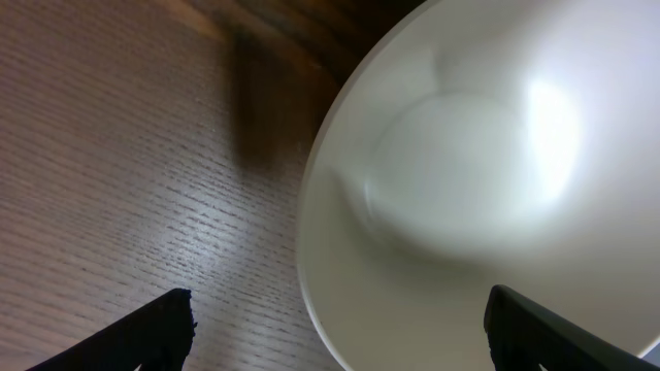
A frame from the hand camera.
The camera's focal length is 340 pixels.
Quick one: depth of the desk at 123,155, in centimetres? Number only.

15.1

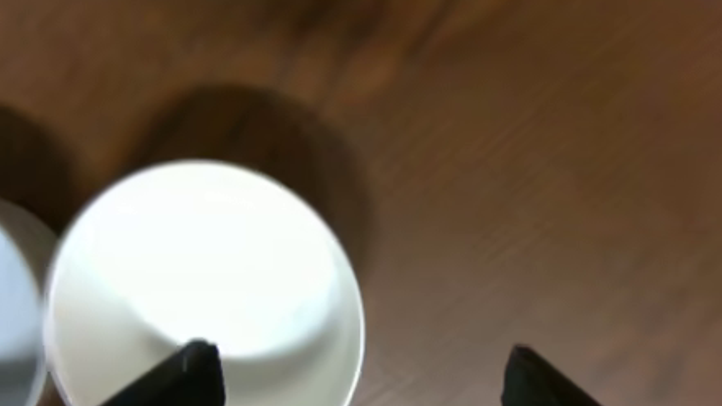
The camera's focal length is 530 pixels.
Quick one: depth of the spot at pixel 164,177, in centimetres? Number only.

19.8

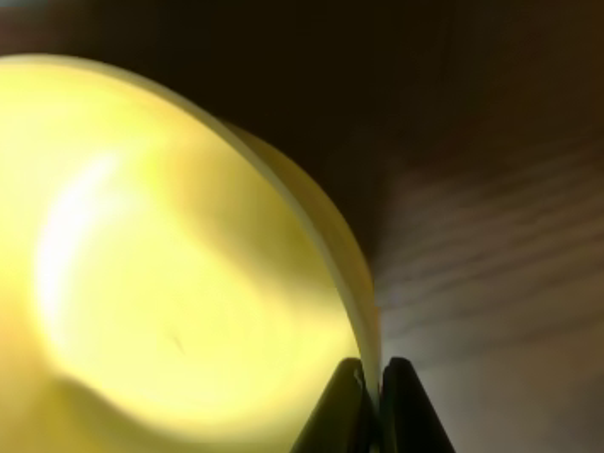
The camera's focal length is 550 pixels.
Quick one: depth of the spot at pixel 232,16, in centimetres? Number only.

16.3

